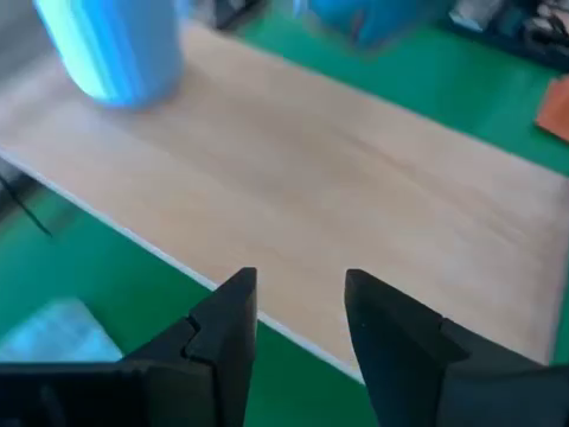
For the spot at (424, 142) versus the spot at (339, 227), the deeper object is the spot at (424, 142).
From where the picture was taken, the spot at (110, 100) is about 27 cm away.
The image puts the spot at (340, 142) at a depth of 28 cm.
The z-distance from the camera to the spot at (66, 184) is 25 cm.
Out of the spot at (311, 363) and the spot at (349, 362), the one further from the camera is the spot at (311, 363).
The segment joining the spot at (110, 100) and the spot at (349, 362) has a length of 24 cm.
